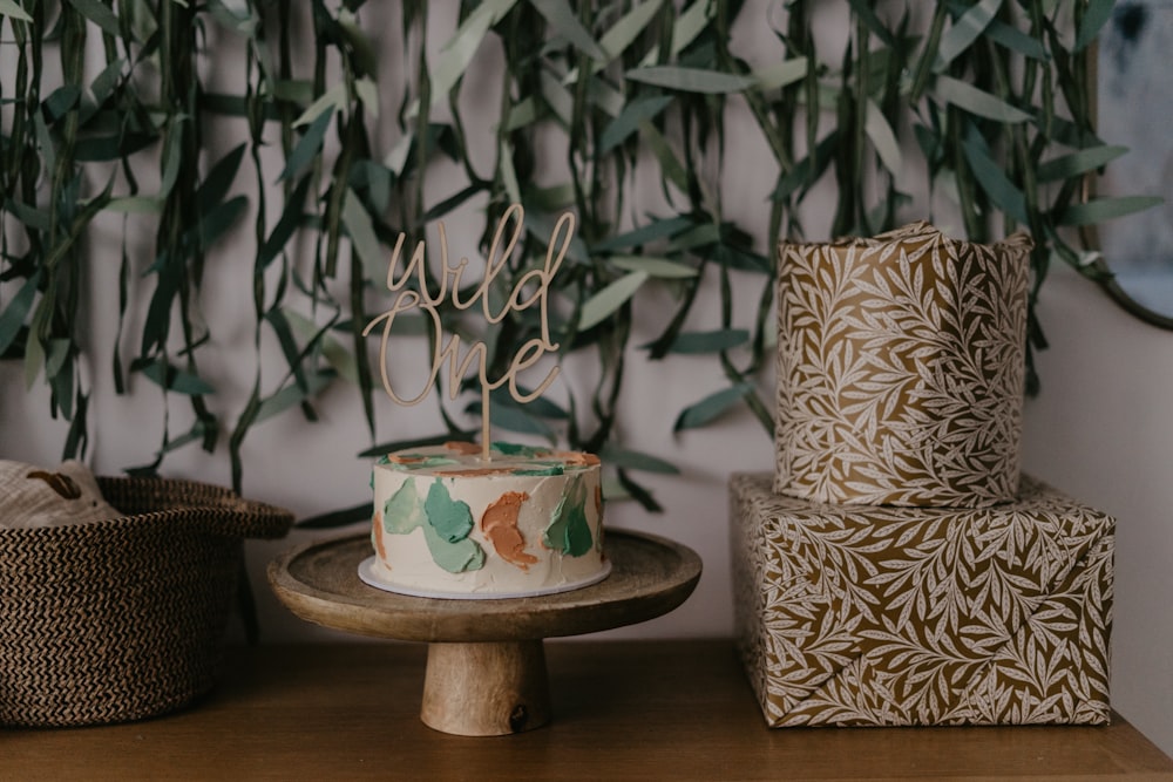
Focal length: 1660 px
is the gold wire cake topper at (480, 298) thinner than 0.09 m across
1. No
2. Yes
1
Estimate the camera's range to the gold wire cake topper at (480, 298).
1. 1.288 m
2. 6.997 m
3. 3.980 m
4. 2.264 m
1
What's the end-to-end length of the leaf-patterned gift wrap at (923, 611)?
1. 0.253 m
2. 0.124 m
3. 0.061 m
1
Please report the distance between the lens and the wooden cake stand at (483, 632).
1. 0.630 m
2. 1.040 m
2
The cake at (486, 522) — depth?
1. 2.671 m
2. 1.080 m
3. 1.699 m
2
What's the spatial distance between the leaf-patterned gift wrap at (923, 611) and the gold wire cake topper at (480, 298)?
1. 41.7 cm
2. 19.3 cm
1
